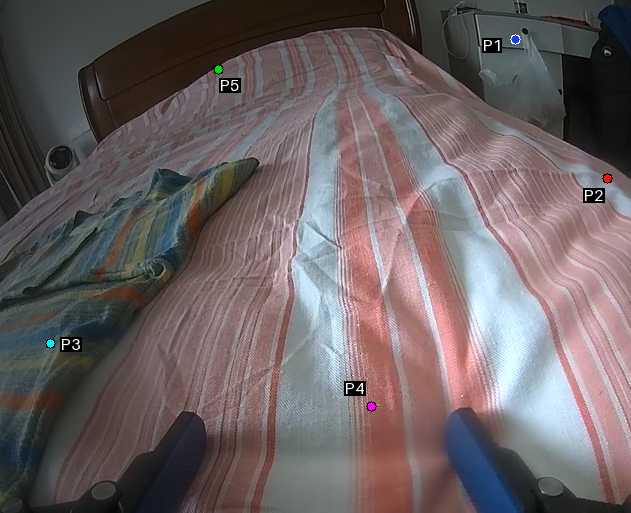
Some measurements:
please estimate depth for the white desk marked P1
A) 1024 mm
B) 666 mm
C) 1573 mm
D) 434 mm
A) 1024 mm
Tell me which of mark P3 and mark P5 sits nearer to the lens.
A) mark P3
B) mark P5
A) mark P3
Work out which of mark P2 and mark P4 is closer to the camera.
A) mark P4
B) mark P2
A) mark P4
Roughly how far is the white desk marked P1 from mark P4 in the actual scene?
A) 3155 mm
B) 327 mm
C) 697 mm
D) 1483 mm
D) 1483 mm
